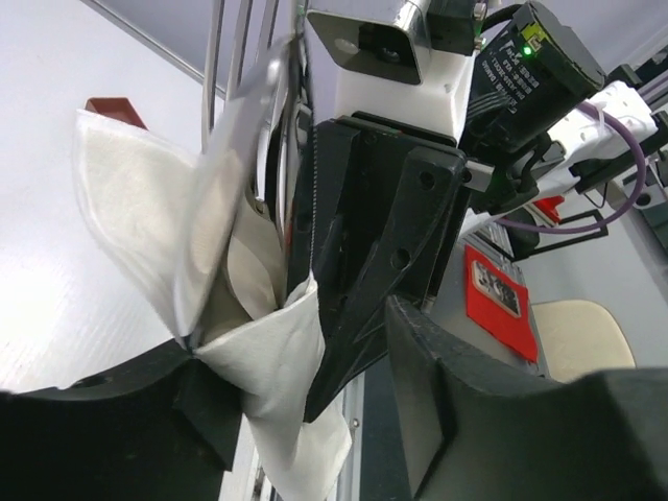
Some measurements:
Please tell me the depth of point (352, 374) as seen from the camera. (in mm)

185mm

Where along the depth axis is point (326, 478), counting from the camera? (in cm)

19.6cm

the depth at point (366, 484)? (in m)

0.440m

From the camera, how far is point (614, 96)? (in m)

0.393m

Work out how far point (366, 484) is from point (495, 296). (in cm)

52.9cm

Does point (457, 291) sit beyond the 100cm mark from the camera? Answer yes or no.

no

